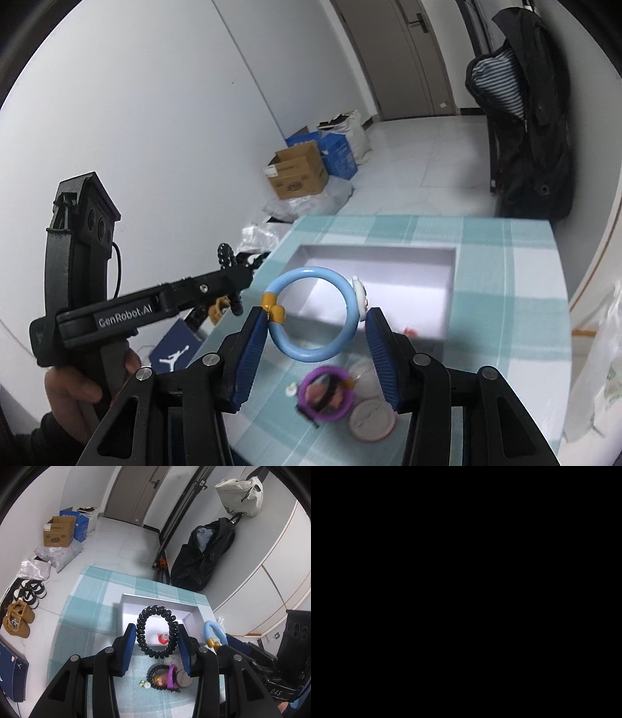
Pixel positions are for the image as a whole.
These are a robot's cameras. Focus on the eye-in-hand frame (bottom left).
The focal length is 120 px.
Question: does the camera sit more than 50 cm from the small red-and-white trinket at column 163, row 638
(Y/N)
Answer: N.

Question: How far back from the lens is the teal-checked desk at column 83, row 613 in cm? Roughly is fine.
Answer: 21

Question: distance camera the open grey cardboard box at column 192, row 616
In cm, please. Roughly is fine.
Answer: 29

